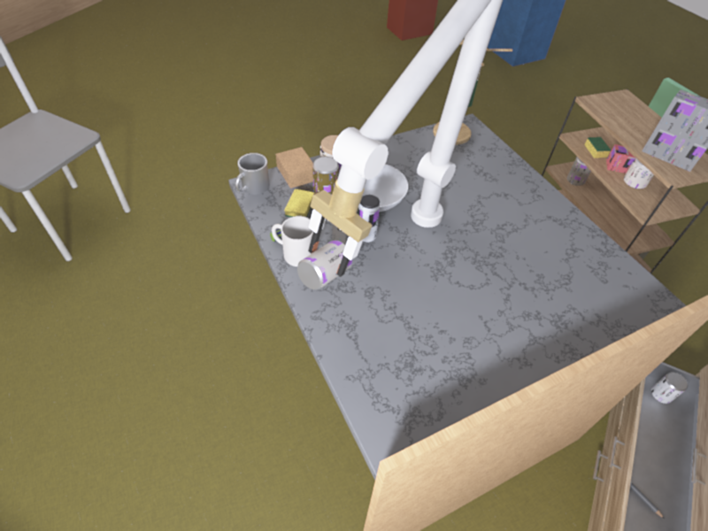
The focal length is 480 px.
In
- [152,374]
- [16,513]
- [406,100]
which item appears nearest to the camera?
[406,100]

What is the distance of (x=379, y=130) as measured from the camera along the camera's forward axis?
0.859m

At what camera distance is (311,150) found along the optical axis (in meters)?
2.904

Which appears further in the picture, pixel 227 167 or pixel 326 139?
pixel 227 167

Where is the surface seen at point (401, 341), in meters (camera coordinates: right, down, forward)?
(0.111, 0.177, 1.131)

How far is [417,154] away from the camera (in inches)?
62.57

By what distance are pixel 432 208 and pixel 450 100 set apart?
312 millimetres

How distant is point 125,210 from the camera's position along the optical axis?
2.502 m

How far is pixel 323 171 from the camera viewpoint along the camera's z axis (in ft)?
4.414

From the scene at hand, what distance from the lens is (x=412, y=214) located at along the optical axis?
1376mm

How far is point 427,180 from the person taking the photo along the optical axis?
1276 mm

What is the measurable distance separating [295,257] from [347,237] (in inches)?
6.42

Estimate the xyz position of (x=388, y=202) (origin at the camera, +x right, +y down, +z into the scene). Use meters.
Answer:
(0.103, -0.187, 1.427)

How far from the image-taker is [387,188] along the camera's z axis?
1459 mm

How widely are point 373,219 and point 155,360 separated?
4.045ft

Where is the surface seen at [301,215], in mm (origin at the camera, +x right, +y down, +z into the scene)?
(-148, -141, 1362)

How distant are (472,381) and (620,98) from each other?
1388mm

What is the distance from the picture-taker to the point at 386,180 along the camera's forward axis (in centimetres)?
146.3

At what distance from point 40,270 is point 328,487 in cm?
166.4

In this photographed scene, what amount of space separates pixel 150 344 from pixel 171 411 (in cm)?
32.7

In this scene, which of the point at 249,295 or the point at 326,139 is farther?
the point at 249,295

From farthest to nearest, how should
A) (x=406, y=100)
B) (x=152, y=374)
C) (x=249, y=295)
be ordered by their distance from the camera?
(x=249, y=295) > (x=152, y=374) > (x=406, y=100)
